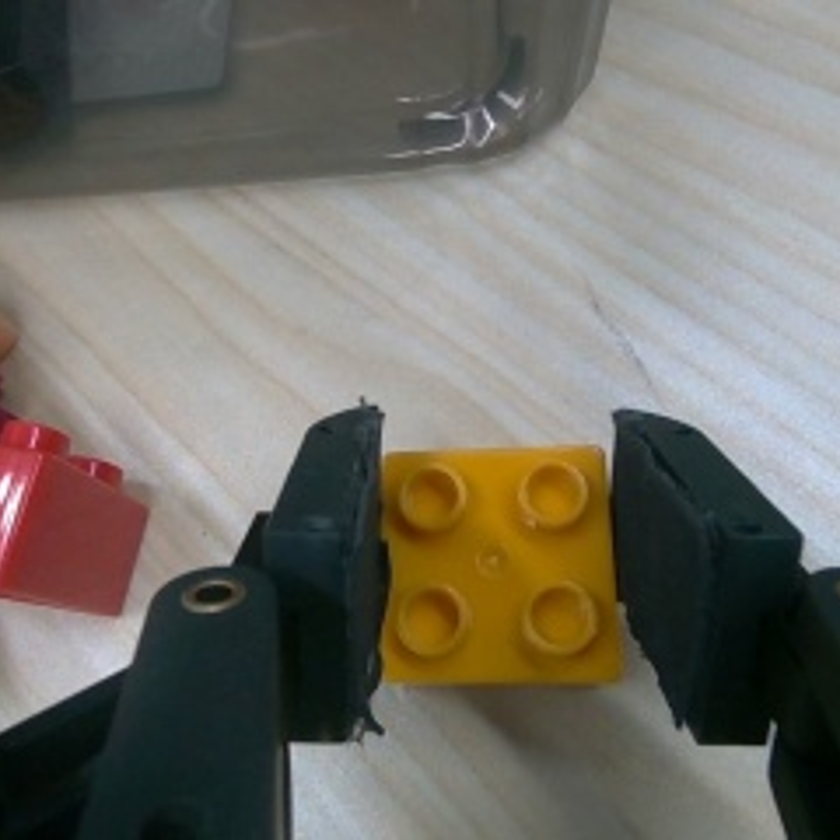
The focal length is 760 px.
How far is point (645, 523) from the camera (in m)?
0.085
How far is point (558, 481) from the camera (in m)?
0.096
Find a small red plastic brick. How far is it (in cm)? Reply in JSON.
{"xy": [5, 516], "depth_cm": 9.9}
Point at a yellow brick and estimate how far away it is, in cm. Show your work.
Position in the image: (502, 617)
Opposite edges: (502, 453), (502, 680)
Apparent size = 680 - 453 = 227 px
Physical size ≈ 2.8 cm
Distance from the camera = focal length · physical size / apparent size = 760 · 2.8 / 227 = 9.4 cm
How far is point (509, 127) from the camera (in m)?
0.150
